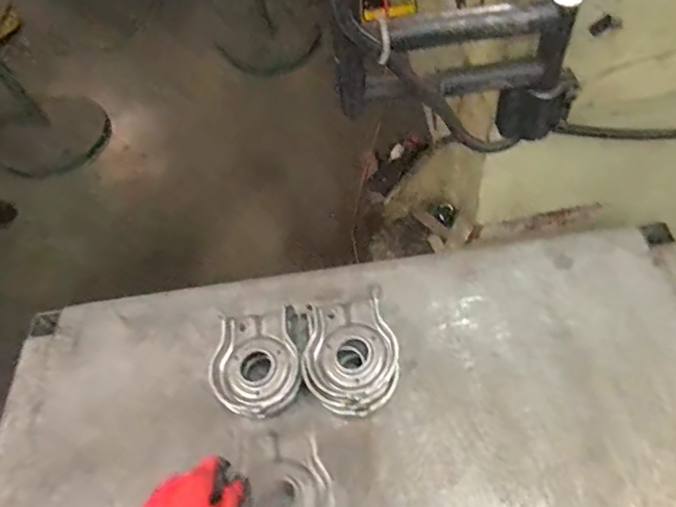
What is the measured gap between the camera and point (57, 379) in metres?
0.710

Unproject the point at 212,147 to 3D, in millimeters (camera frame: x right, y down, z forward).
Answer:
(-505, -432, 2162)

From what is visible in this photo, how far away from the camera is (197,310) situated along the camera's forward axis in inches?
28.31

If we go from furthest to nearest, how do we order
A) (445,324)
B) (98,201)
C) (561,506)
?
1. (98,201)
2. (445,324)
3. (561,506)

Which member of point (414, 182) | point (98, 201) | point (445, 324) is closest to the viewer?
point (445, 324)

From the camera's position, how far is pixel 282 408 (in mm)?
612

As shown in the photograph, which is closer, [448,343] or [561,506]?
[561,506]

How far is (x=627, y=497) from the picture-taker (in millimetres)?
523

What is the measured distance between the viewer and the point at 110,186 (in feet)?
6.900

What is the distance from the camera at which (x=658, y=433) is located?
1.811 feet

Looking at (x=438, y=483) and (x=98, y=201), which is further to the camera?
(x=98, y=201)

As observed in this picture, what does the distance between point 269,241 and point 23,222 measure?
879 mm

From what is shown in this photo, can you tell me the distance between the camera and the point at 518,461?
0.561 meters

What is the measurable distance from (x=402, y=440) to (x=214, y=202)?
1.677 m

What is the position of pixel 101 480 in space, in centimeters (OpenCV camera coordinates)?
(-26.6, 25.7, 60.9)

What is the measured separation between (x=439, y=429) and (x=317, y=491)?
0.164 m

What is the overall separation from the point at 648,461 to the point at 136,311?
0.648 meters

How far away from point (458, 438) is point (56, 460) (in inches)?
18.38

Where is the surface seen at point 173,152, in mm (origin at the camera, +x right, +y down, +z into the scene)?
(-666, -410, 2173)

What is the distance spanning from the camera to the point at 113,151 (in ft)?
6.995

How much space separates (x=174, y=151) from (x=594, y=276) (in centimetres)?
186.8

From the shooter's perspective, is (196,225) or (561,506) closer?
(561,506)

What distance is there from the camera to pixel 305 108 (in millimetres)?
2088
